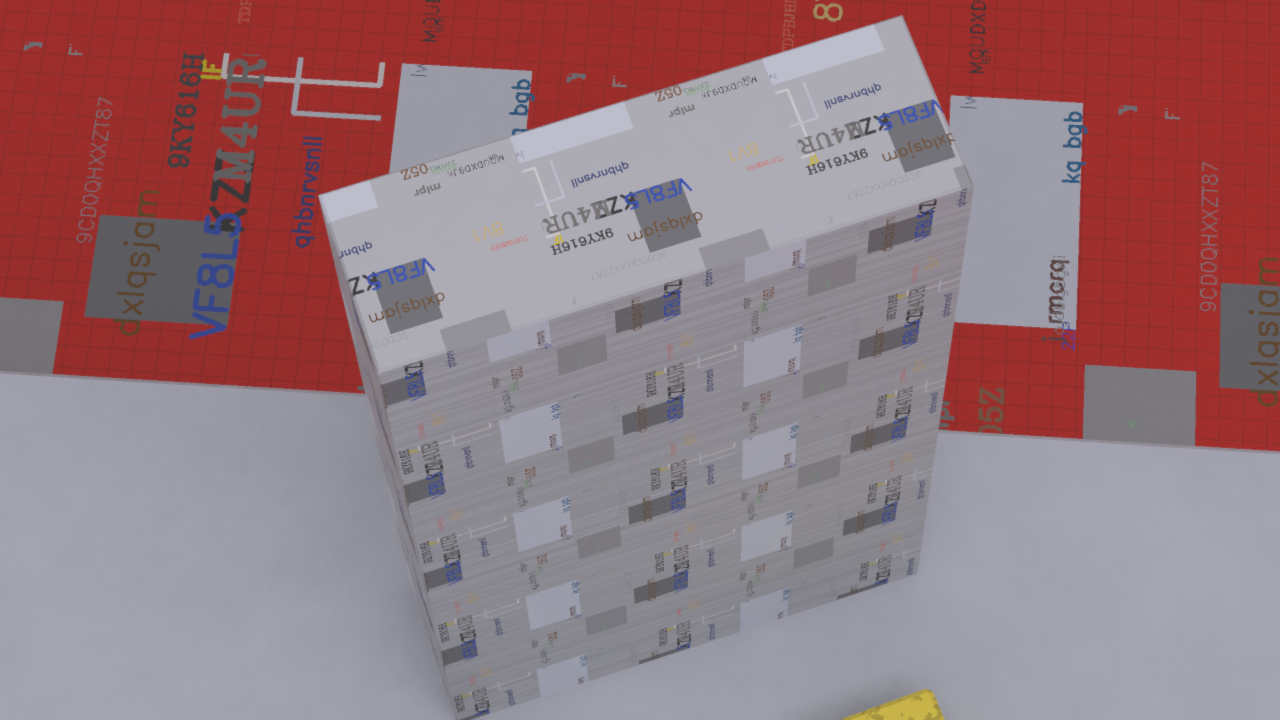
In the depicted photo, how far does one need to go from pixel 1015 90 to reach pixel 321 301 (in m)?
0.47

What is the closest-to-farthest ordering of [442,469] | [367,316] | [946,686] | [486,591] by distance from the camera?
[367,316] → [442,469] → [486,591] → [946,686]

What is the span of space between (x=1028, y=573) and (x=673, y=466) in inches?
8.83

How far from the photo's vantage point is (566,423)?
105.8cm

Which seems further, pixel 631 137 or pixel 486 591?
pixel 486 591

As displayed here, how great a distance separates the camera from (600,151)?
100.7cm

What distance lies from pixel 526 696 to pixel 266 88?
111.0 cm

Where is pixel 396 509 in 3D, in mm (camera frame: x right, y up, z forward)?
(-83, -51, 1194)

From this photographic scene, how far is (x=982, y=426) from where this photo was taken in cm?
221.2

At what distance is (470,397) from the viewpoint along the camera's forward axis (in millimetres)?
1017

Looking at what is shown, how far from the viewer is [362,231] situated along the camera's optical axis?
99.9 cm

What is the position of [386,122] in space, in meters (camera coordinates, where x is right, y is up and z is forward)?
(-0.166, 0.156, 2.308)

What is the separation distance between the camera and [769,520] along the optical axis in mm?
1192

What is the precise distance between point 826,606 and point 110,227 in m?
1.09

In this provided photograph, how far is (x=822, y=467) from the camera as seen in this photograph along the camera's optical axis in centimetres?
116.3

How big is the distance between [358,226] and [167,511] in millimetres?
339

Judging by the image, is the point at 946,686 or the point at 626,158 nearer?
the point at 626,158

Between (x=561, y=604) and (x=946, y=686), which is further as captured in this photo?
(x=946, y=686)

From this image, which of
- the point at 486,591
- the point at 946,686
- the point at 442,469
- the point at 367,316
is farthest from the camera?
the point at 946,686

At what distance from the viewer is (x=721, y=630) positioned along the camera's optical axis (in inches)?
50.32

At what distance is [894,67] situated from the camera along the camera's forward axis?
1.02 meters

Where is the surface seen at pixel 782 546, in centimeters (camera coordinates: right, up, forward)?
(4.9, -6.5, 121.9)

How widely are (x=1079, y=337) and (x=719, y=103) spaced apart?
1251 millimetres
